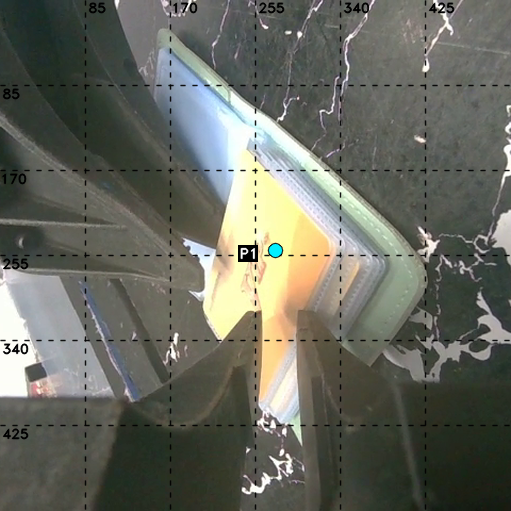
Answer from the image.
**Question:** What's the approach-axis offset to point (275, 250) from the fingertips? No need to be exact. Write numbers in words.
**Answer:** Two centimetres

